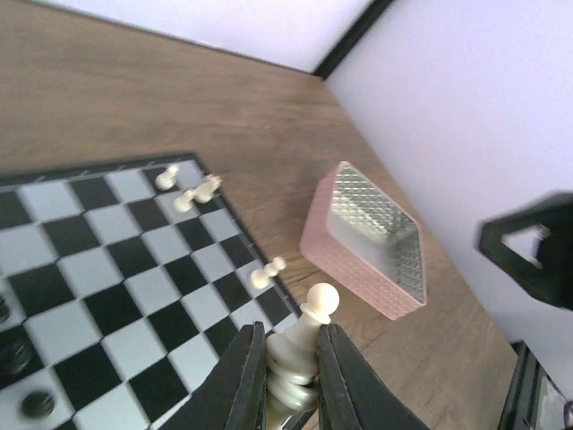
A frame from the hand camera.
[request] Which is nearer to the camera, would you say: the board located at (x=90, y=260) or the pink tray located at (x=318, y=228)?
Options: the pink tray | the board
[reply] the board
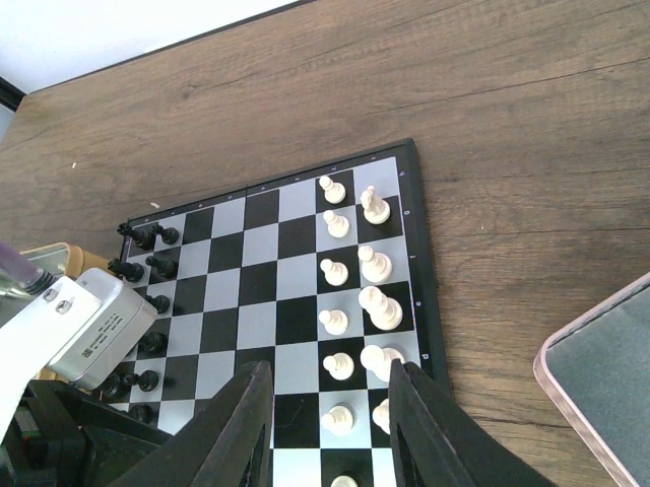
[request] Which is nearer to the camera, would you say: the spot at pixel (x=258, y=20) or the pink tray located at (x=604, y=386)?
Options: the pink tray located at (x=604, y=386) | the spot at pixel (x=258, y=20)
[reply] the pink tray located at (x=604, y=386)
